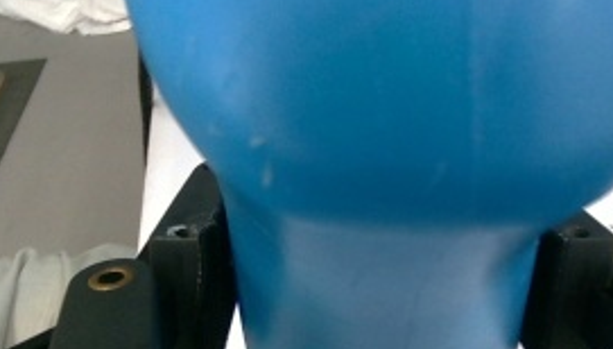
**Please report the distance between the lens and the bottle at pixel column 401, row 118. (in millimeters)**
44 millimeters

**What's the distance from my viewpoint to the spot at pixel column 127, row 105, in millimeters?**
1393 millimeters

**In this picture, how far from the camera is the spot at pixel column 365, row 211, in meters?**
0.050 meters

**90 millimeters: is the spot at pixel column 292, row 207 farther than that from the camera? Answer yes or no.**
no

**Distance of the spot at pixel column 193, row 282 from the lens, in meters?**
0.073 meters

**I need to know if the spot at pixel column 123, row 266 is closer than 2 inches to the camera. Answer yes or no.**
no

